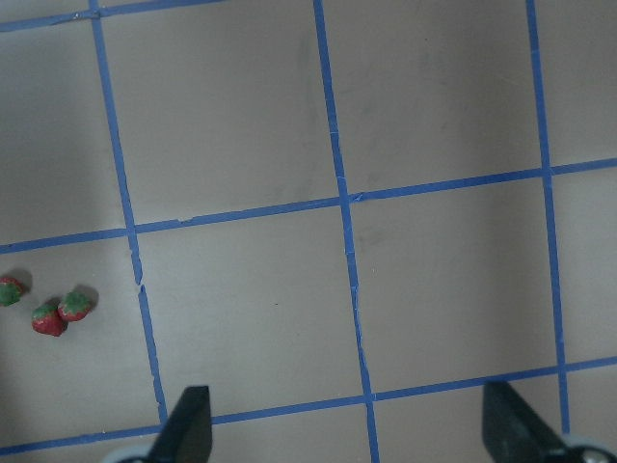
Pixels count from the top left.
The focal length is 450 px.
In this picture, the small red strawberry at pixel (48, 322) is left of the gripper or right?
left
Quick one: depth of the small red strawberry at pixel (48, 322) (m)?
0.489 metres
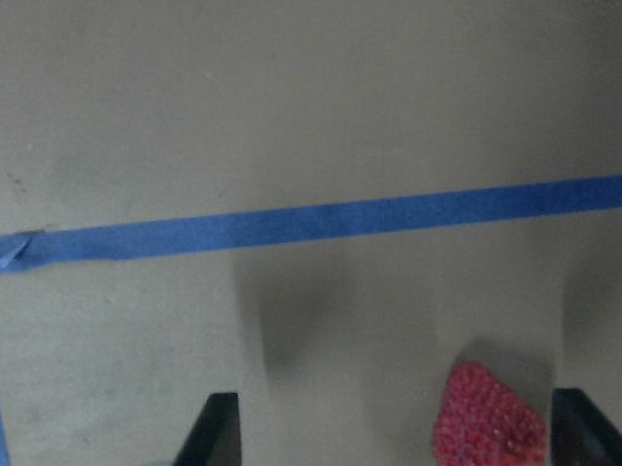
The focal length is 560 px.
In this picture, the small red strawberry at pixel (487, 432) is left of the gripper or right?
right
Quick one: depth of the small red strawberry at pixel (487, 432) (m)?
0.150 metres
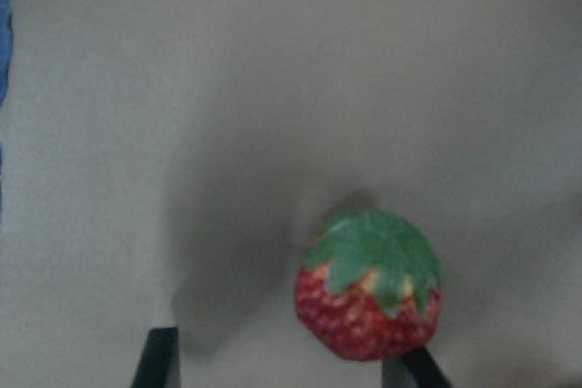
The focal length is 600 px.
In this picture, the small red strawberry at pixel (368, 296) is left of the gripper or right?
right
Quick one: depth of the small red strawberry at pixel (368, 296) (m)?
0.124 metres
